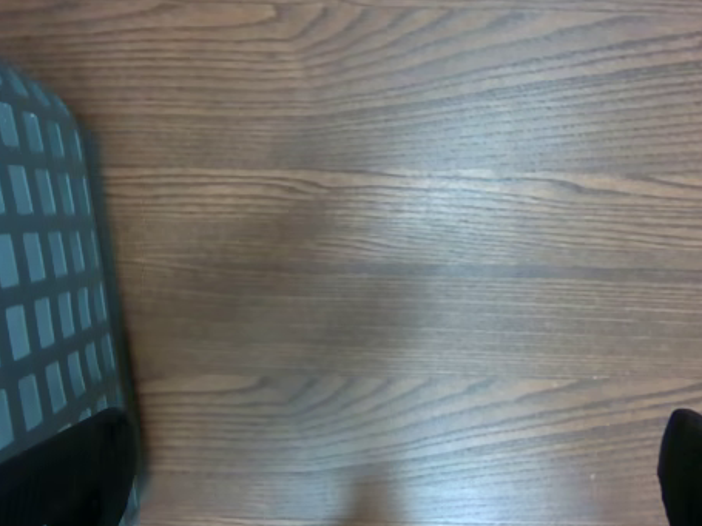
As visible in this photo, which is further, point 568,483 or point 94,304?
point 568,483

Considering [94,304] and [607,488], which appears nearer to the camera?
[94,304]

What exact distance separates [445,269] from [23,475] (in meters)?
0.339

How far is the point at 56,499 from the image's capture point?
7.6 cm

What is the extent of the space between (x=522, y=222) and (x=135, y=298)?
31.0 centimetres

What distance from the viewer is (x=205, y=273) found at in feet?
1.323

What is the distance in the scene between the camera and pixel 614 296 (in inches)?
14.97

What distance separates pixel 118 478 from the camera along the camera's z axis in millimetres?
90

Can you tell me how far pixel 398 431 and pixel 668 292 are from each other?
0.794 ft

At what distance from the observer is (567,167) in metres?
0.374

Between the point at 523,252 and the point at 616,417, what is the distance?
0.156 m

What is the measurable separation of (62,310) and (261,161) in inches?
6.66

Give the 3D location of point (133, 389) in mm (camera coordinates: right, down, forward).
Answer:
(-172, 100, 411)

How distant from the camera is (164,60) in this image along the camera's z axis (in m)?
0.390

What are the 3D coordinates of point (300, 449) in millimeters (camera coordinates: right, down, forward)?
(-40, 151, 411)

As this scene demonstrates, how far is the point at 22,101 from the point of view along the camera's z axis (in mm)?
300

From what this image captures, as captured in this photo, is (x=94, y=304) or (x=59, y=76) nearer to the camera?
(x=94, y=304)

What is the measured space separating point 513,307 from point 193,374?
0.260 m

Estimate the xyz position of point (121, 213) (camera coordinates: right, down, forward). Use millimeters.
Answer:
(-178, -39, 404)

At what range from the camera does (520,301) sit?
38.6 cm

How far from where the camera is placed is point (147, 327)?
411mm
